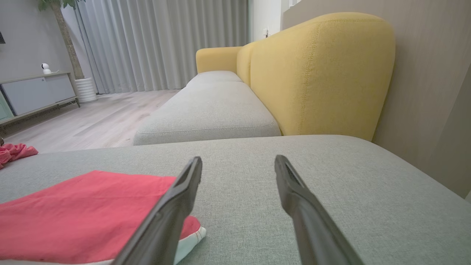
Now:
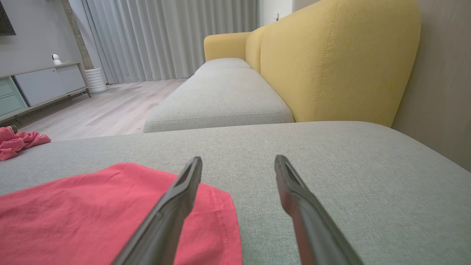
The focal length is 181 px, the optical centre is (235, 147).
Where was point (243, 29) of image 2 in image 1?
[234, 43]
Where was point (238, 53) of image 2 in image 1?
[229, 67]
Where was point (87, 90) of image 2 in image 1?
[76, 100]
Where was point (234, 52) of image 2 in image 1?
[226, 65]
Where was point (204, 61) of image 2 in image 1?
[196, 73]
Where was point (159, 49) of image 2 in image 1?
[151, 60]
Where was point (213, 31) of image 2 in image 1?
[205, 45]
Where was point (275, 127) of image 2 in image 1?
[261, 141]
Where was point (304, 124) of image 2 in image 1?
[288, 138]
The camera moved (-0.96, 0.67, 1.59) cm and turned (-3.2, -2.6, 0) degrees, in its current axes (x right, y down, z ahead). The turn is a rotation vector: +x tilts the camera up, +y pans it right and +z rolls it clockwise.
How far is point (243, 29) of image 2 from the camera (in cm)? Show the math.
Same point in image 1: (234, 43)
Lens distortion: small
Corrected for the turn = (234, 43) rotated by (3.2, 2.6, 0) degrees = (242, 29)
Parallax in x = 242 - 243 = -1 px, too small to triangulate
Depth ≈ 329.3 cm
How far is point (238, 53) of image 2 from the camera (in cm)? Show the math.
Same point in image 1: (229, 67)
Lens distortion: small
Corrected for the turn = (229, 67) rotated by (3.2, 2.6, 0) degrees = (237, 55)
Parallax in y = 55 - 53 = 2 px, too small to triangulate
Depth ≈ 262.5 cm
